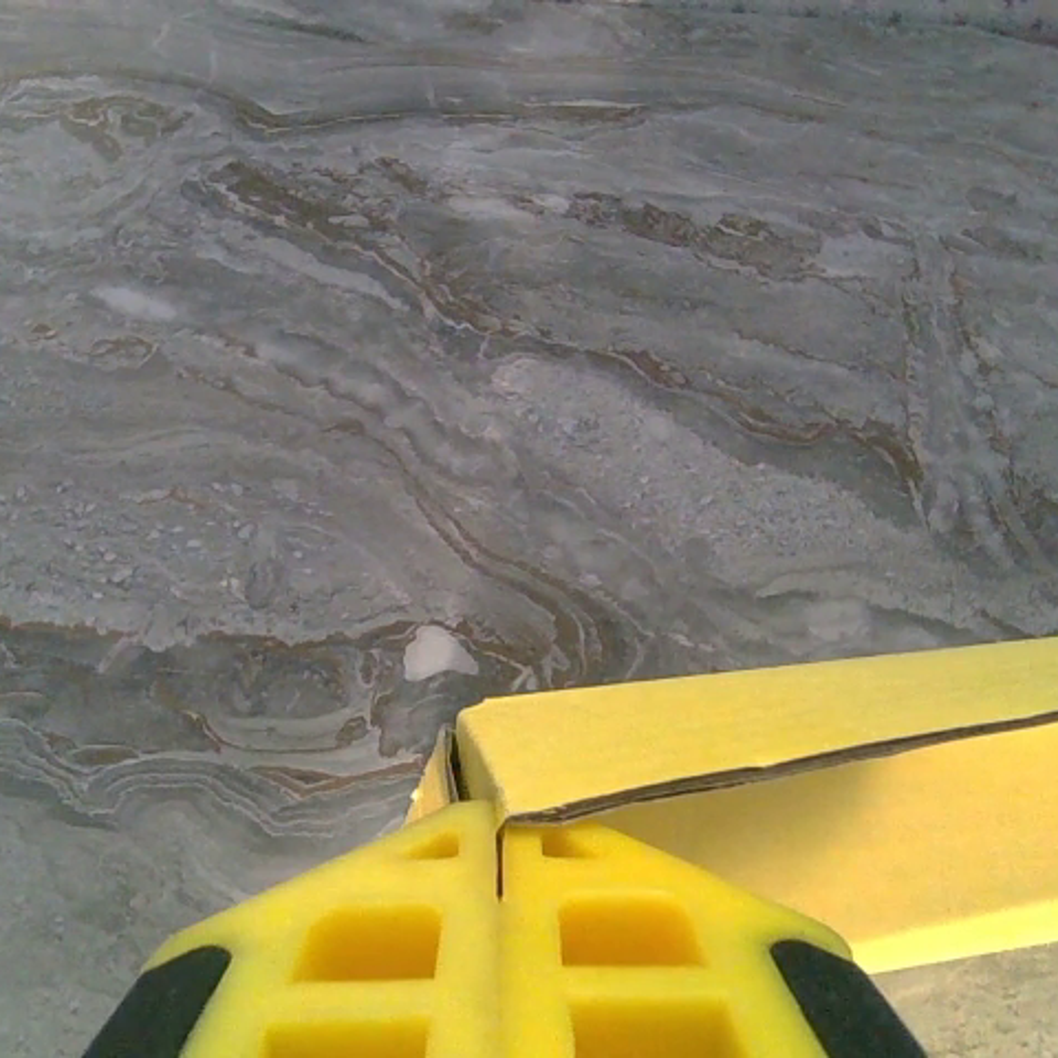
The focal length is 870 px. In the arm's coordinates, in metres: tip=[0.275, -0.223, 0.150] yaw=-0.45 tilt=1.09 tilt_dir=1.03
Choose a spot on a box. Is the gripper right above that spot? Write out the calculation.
Box: at (962, 803)
Where the gripper would land: (391, 1019)
Gap right in the image ≈ 0.060 m
Gap up in the image ≈ 0.009 m
Image right, in the arm's axes = (cos(yaw), sin(yaw)) = (cos(-0.45), sin(-0.45)) = (0.900, -0.435)
Image up, in the arm's axes = (-sin(yaw), cos(yaw)) = (0.435, 0.900)
Move = gap right * image right + gap up * image up = 0.060 * (0.900, -0.435) + 0.009 * (0.435, 0.900) = (0.058, -0.018) m
New position = tip + move = (0.275, -0.223) + (0.058, -0.018) = (0.333, -0.241) m
Distance to move = sqrt(0.058^2 + (-0.018)^2) = 0.061 m
Lined up (within 0.02 m)? 0.061 >= 0.02, so no
